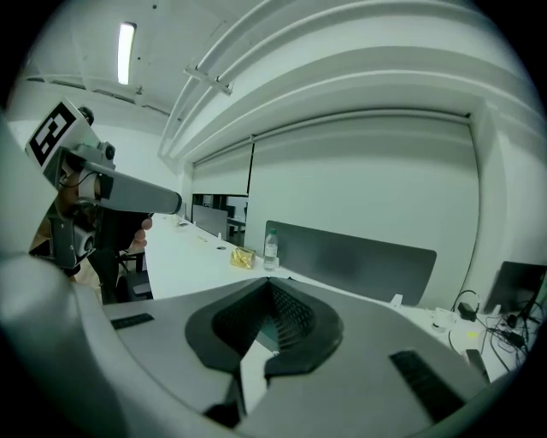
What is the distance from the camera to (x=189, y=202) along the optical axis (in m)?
2.389

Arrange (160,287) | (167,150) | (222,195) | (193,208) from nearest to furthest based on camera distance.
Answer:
1. (160,287)
2. (193,208)
3. (222,195)
4. (167,150)

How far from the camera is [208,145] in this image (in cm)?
153.4

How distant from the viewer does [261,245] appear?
115.1cm

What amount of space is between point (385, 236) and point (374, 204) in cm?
18.9

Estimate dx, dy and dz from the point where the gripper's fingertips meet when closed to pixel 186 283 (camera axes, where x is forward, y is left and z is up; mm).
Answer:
(333, 345, -225)

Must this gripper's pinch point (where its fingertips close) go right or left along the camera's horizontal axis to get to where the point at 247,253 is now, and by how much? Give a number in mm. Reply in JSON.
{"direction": "left", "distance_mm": 130}

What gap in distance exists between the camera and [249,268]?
0.659 m

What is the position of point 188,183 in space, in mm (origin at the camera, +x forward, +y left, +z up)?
(2349, 1728, 681)

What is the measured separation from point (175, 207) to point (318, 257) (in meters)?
0.589

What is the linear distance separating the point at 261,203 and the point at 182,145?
221.3cm

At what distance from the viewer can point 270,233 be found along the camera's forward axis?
2.152 feet

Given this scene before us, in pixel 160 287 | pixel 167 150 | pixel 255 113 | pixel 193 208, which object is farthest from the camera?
pixel 167 150

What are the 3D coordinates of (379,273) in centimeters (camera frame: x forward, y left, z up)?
(40.0, -42.5, -22.6)

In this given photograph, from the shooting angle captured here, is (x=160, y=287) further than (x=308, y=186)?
No

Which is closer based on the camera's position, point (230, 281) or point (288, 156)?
point (230, 281)

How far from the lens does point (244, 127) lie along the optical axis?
1086 mm

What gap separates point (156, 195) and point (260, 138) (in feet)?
4.360

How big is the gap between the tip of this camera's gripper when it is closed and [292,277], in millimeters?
578

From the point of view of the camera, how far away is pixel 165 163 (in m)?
2.459

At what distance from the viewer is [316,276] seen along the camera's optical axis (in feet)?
1.881

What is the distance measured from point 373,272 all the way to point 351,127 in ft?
2.864

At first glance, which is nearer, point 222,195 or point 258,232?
point 258,232

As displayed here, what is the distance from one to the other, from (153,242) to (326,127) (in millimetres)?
1516

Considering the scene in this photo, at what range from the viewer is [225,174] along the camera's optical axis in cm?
158.5

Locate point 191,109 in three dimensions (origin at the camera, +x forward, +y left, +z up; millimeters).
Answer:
(1056, 899, 1195)

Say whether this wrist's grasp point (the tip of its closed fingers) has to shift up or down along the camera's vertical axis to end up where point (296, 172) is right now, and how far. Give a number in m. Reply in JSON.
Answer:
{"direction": "up", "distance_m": 0.391}
